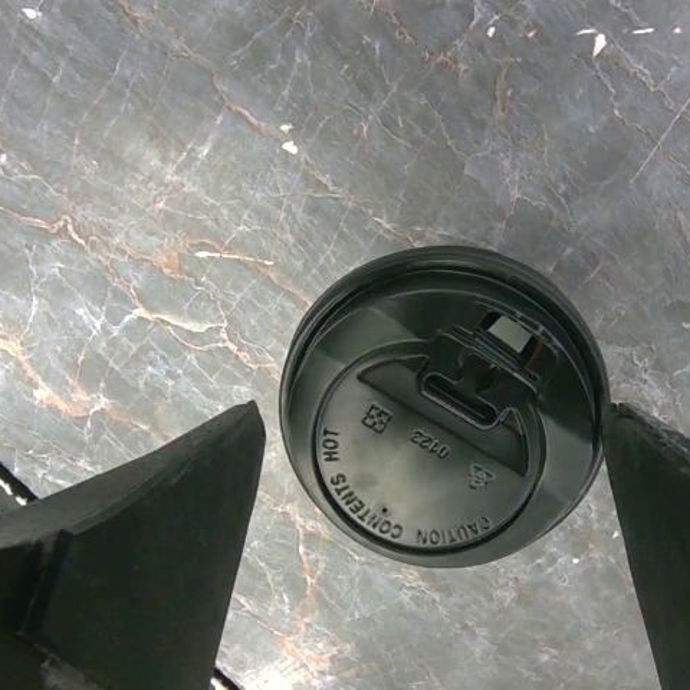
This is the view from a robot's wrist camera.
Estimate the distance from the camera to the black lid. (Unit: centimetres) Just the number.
15.5

